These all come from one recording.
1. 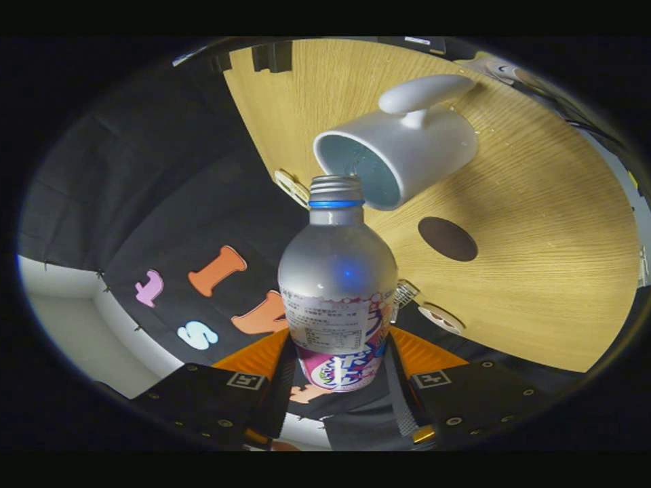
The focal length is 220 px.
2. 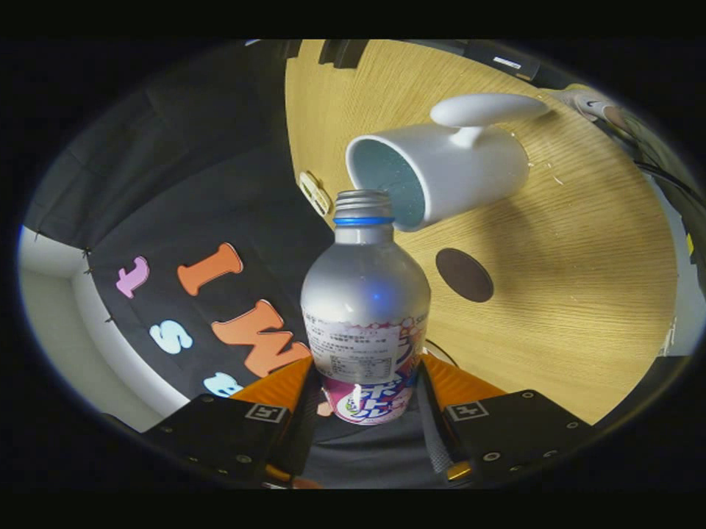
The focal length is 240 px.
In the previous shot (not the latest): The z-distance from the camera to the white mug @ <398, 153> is 8.7 cm.
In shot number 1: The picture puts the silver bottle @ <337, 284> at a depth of 8.9 cm.
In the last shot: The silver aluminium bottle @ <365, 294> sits 9.0 cm from the camera.
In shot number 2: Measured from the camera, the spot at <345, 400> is 10.9 cm away.
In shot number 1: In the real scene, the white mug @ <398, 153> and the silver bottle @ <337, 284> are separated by 7.1 cm, point to point.
